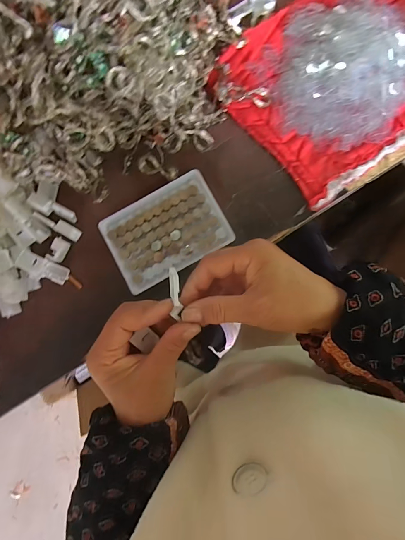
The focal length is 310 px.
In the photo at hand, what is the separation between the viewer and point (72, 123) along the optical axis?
0.307 metres

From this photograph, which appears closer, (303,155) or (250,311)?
(250,311)

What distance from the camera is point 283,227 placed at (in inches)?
13.86

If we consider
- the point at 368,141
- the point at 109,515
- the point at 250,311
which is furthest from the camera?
the point at 368,141

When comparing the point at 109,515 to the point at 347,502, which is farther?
the point at 109,515

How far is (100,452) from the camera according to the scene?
0.262 meters

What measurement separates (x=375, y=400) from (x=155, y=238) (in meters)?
0.252

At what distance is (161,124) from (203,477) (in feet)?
1.064

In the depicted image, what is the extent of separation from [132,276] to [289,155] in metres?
0.224

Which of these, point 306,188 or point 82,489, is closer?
point 82,489

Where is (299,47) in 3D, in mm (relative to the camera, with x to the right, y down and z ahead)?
(112, -256, 354)

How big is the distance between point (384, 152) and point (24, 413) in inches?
49.66

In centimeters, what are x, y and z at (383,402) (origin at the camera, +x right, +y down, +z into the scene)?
(12.9, 9.4, 22.2)

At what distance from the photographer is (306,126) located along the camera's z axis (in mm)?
353

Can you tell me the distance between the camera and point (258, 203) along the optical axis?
36.2 centimetres

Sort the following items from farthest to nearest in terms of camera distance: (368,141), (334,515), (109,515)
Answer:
(368,141), (109,515), (334,515)

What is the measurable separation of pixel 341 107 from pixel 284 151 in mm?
78

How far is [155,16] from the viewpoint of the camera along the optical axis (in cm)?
26.6

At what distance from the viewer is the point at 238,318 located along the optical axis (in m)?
0.239

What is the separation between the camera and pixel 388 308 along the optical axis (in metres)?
0.233

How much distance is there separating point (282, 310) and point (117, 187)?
9.95 inches

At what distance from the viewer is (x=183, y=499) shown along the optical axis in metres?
0.228

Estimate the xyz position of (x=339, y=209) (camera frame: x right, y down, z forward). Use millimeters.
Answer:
(442, -196, 1002)
